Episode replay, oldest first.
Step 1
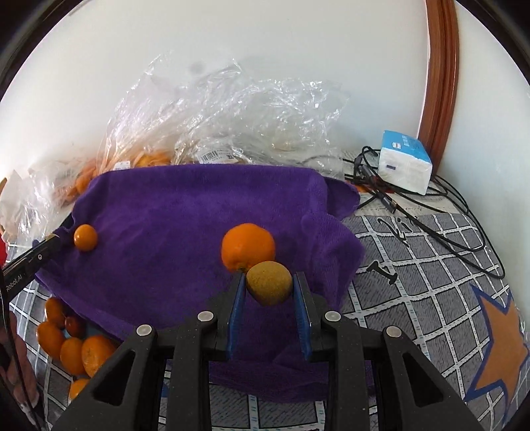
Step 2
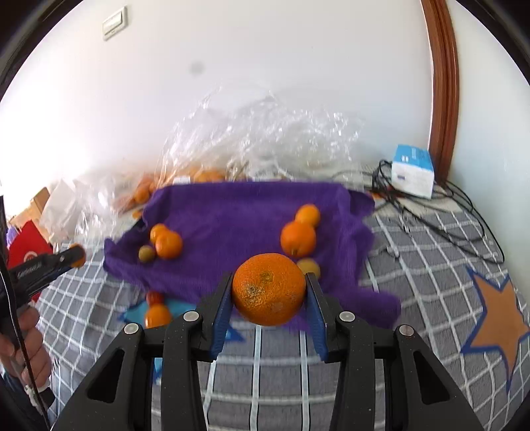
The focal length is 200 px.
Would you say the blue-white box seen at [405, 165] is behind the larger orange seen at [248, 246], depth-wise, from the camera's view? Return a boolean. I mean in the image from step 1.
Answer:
True
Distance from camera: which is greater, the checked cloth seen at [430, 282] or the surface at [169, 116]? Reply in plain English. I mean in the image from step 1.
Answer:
For the checked cloth seen at [430, 282] versus the surface at [169, 116], the deeper object is the surface at [169, 116].
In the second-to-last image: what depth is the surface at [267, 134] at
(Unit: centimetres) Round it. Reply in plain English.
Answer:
From the look of it, the surface at [267, 134] is 30cm from the camera.
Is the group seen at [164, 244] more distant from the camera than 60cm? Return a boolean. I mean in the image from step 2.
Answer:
False
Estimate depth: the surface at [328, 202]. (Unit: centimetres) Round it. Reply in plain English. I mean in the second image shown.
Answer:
The depth of the surface at [328, 202] is 30cm.
